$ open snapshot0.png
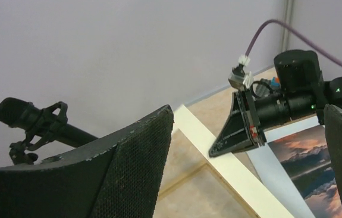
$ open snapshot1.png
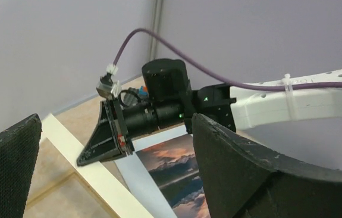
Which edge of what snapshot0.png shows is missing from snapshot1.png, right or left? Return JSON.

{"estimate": "left"}

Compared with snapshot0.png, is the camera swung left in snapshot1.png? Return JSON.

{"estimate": "no"}

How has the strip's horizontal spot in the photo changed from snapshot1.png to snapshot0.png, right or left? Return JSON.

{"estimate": "right"}

